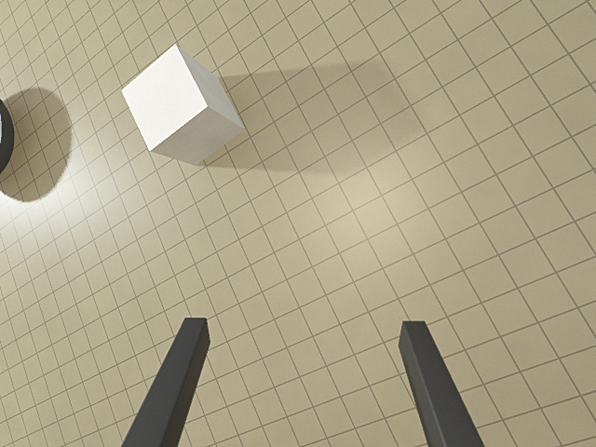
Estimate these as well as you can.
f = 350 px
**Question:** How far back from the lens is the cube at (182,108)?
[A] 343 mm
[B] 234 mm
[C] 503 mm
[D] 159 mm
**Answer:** [B] 234 mm

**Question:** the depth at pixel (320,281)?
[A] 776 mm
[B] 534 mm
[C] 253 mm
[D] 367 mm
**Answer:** [C] 253 mm

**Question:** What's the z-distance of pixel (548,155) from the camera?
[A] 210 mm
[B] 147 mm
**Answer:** [A] 210 mm

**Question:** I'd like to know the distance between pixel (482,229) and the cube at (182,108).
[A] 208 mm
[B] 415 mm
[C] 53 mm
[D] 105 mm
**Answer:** [A] 208 mm

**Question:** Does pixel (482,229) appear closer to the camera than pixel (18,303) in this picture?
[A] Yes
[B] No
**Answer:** [A] Yes

